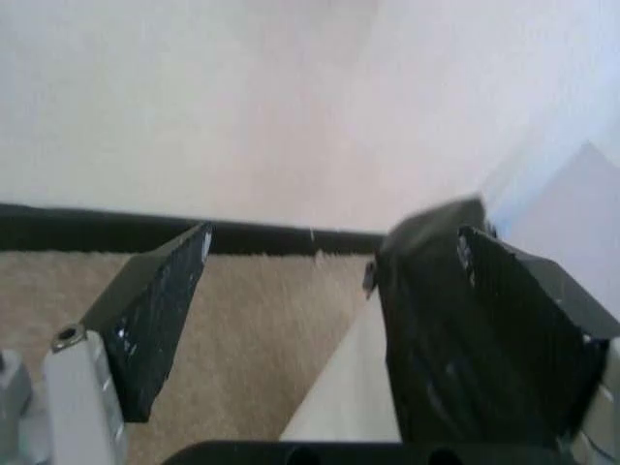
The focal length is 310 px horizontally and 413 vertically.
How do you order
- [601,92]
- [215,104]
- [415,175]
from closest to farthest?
[215,104], [415,175], [601,92]

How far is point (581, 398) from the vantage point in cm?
7.3

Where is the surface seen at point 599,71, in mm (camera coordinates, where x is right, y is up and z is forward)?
(758, 315, 788)

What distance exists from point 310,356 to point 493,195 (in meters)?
0.777

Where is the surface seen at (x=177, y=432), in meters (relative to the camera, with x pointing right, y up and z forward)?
(-0.142, -0.166, 0.347)

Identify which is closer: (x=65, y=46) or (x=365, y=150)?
(x=65, y=46)

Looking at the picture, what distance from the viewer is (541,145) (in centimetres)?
91.0

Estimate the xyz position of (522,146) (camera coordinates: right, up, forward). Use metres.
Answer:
(0.605, 0.183, 0.850)

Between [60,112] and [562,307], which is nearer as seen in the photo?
[562,307]

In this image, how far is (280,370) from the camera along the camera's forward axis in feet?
1.545

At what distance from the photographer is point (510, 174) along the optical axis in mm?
934

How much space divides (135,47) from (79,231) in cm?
19.6

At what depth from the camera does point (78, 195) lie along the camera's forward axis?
0.363 meters

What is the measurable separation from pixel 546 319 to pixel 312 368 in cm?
45.1

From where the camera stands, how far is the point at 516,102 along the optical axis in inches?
27.24

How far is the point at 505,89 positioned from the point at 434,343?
2.093 feet

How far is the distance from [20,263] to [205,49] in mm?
284

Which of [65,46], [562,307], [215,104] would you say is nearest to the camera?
[562,307]

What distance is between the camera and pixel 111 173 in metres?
0.365

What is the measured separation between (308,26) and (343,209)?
31.4cm

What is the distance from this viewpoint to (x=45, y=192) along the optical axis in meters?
0.343

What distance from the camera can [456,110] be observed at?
1.991 ft

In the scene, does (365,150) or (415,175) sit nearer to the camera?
(365,150)
